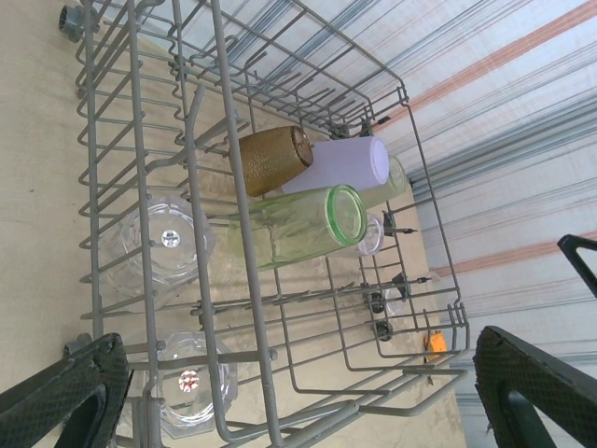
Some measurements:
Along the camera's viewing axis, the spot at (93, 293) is 10.2 in out.
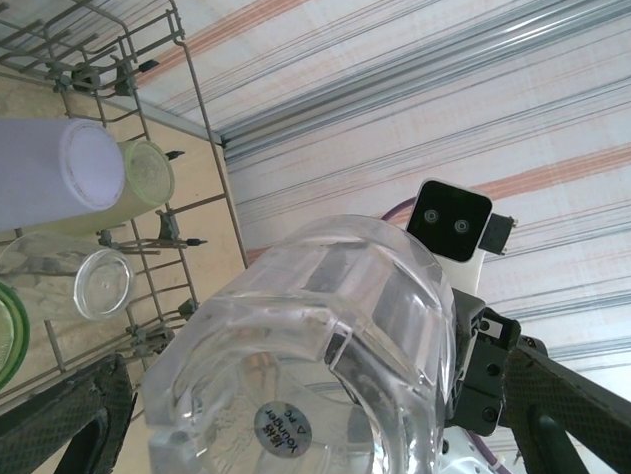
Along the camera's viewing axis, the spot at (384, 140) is 29.6 in out.
